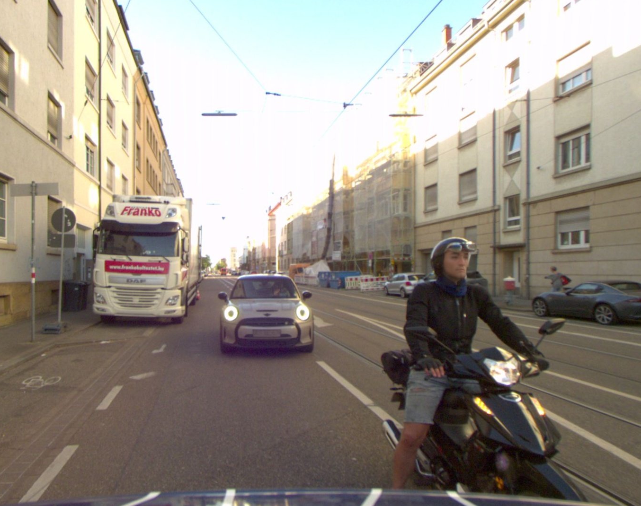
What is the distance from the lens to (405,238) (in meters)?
35.1

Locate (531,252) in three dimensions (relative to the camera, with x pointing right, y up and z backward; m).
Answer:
(9.25, -0.06, -22.44)

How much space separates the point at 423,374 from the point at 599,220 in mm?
19509

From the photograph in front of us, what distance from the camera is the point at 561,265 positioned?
68.2 feet

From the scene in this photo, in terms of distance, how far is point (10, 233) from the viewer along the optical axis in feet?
32.4

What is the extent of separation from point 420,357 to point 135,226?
393 inches

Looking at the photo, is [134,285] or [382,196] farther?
[382,196]

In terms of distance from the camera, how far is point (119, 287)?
34.4 feet

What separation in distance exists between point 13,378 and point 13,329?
5.06m

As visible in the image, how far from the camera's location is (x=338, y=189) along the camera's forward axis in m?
45.7

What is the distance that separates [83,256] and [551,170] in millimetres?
20703

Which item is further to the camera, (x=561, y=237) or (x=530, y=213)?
(x=530, y=213)

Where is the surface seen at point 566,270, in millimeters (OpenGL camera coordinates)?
(9789, -796, -20498)

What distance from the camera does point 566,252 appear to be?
2048cm

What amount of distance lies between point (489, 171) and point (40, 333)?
2341 cm

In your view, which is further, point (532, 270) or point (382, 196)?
point (382, 196)

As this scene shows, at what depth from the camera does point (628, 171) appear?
18.1 metres

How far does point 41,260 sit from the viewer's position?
11.7m

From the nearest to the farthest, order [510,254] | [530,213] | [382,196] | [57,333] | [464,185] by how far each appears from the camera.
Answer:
[57,333], [530,213], [510,254], [464,185], [382,196]

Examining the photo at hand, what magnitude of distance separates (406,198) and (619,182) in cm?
1555

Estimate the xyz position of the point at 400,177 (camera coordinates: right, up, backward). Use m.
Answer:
(5.17, 5.36, -33.19)

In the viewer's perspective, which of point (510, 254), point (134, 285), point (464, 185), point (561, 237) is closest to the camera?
point (134, 285)

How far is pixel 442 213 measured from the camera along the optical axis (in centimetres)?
3002
